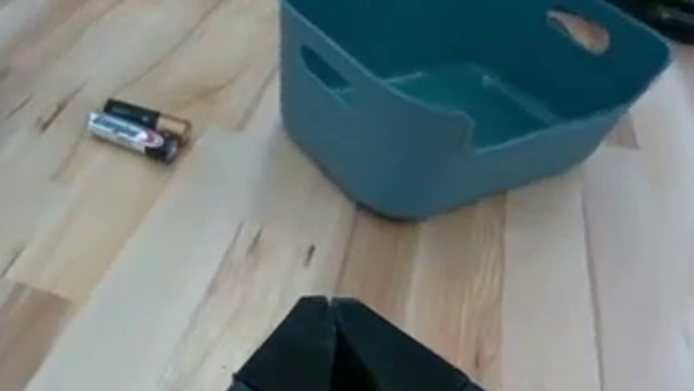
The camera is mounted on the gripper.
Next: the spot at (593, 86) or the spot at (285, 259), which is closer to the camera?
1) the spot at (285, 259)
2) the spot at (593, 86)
1)
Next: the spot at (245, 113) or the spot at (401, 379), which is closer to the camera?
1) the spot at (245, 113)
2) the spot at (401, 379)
2)
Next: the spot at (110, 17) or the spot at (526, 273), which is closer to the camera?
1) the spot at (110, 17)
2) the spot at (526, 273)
2)
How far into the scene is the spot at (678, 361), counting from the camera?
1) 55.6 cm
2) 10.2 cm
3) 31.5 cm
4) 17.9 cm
3)
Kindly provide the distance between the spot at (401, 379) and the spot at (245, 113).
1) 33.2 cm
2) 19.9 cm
1)
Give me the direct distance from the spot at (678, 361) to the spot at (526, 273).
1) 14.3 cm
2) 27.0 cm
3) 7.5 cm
3)
